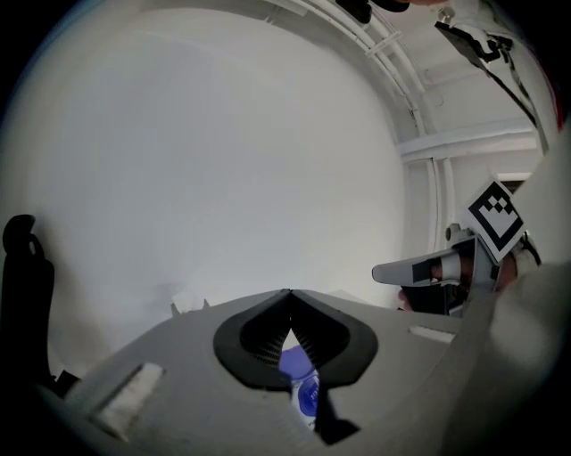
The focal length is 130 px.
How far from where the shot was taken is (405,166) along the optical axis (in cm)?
124.4

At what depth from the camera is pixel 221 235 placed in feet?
1.299

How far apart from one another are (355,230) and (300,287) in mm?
446

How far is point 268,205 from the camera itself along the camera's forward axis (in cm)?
47.0

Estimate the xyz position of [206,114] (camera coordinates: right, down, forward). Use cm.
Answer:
(-27.7, -38.4, 34.6)

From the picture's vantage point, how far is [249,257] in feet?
1.444

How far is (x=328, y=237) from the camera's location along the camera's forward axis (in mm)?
616

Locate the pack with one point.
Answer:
(303, 378)

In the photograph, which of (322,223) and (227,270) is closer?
(227,270)

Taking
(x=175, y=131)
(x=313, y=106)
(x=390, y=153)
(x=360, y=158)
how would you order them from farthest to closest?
(x=390, y=153) > (x=360, y=158) > (x=313, y=106) > (x=175, y=131)

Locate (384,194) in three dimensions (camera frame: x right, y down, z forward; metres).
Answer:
(0.777, -0.241, 0.914)

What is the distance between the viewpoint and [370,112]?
34.21 inches

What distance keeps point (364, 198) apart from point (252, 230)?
70.0 cm

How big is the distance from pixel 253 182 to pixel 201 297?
0.420 m

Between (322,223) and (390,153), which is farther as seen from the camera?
(390,153)

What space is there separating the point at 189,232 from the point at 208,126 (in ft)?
1.165

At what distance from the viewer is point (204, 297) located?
36.5 centimetres

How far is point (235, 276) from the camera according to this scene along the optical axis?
418mm
